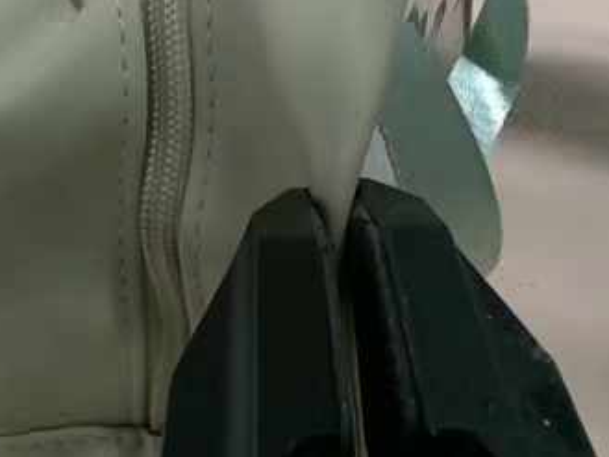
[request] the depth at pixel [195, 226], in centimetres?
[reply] 11.2 centimetres.
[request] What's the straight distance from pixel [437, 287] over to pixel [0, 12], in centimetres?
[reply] 8.7 centimetres.
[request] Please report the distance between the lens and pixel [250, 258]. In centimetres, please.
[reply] 7.5 centimetres.
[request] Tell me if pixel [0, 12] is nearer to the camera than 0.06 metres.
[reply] No.
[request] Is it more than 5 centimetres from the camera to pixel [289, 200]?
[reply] Yes.
